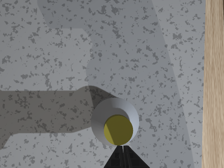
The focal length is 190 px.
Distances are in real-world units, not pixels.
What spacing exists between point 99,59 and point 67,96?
0.319ft

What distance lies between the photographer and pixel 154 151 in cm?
37.7

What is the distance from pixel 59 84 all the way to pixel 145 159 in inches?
8.97

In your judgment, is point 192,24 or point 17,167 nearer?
point 17,167

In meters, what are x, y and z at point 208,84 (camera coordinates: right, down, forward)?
(0.200, 0.001, 0.391)

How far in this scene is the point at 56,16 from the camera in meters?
0.382

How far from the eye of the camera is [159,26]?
1.281 ft

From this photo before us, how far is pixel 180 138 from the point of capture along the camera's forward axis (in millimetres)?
381

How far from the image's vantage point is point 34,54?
376mm

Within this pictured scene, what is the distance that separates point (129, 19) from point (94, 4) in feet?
0.256

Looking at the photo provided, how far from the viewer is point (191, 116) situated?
38.4 cm

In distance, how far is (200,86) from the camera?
0.388 m

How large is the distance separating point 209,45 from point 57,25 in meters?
0.317

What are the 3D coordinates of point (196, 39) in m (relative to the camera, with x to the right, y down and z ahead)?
(0.176, -0.093, 0.393)

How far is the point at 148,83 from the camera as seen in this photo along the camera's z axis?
38.3cm

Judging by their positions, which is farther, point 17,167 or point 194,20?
point 194,20

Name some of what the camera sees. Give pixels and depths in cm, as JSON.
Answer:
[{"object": "bottle", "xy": [115, 124], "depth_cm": 19.2}]
